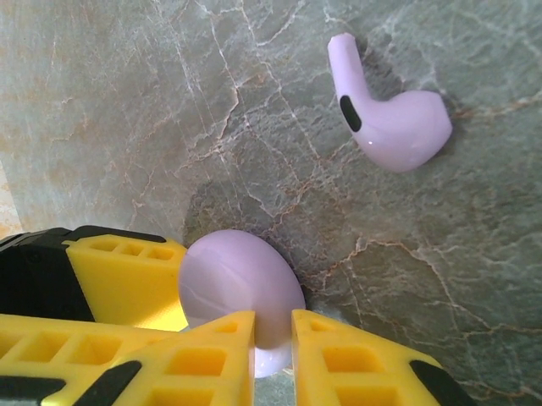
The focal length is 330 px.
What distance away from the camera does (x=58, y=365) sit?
0.074 m

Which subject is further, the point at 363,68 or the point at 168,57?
the point at 168,57

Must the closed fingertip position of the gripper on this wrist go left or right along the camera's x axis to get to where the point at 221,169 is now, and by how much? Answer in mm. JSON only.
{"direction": "left", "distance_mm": 19}

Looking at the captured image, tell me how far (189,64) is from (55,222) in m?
0.296

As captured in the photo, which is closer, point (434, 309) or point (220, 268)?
point (434, 309)

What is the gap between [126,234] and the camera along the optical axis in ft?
0.466

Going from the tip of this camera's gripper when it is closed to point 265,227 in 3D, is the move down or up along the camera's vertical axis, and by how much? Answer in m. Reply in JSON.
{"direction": "up", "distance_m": 0.026}

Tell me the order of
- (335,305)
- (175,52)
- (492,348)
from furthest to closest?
(175,52) → (335,305) → (492,348)

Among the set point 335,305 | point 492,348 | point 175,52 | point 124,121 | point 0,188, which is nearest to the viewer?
point 492,348

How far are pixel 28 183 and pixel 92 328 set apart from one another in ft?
1.253

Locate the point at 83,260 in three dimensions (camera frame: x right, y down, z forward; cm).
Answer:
(-7.1, 2.3, 12.2)

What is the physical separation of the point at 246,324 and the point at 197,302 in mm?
33

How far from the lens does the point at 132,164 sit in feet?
0.554

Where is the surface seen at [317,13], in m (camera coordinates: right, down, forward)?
(0.010, -0.044, 0.077)

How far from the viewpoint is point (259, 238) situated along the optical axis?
0.108m

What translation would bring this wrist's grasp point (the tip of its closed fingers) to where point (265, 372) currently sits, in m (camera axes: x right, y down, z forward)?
(-0.003, 0.017, 0.005)

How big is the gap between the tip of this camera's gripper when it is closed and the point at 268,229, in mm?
30

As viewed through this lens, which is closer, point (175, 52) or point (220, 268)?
point (220, 268)

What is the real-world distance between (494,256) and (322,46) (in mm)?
59

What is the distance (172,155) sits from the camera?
139 millimetres

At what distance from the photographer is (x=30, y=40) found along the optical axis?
0.770ft

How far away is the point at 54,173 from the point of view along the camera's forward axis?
283 millimetres

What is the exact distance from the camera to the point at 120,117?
0.540 ft

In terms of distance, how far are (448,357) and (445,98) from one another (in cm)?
5.8

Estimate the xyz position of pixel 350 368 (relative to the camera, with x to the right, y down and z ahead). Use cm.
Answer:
(1.7, 3.7, 7.2)

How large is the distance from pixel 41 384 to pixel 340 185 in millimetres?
80

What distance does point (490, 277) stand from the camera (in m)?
0.066
